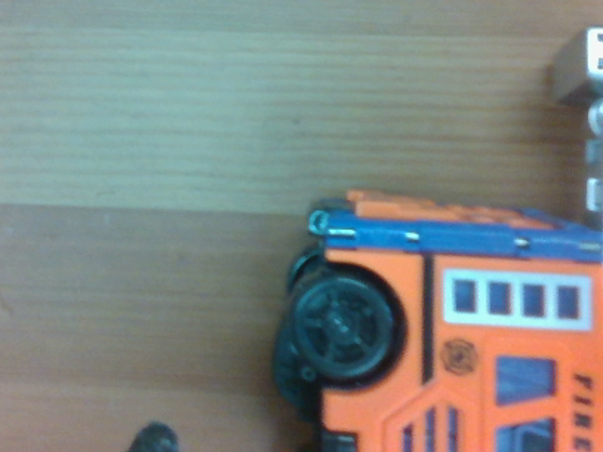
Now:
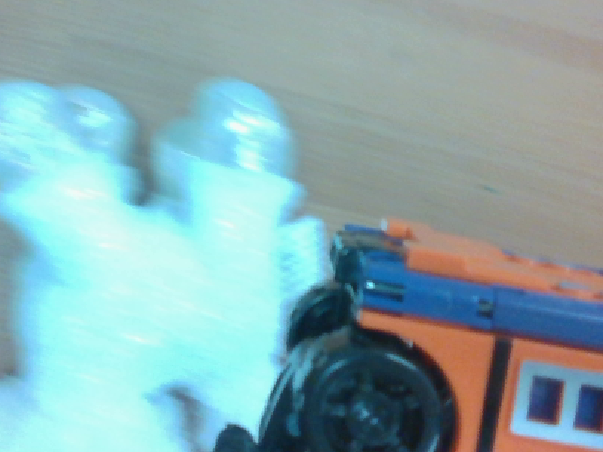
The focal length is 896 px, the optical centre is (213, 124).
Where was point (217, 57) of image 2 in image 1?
out of view
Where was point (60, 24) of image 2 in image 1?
out of view
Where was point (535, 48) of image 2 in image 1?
out of view
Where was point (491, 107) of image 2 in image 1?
out of view
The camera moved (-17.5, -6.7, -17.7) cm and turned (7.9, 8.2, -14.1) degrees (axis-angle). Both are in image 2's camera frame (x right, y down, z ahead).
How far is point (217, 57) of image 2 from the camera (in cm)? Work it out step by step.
In image 1: out of view, so can't triangulate
Depth by eye ≈ 39.3 cm
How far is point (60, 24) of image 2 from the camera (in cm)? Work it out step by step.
In image 1: out of view, so can't triangulate
Depth by eye ≈ 39.0 cm
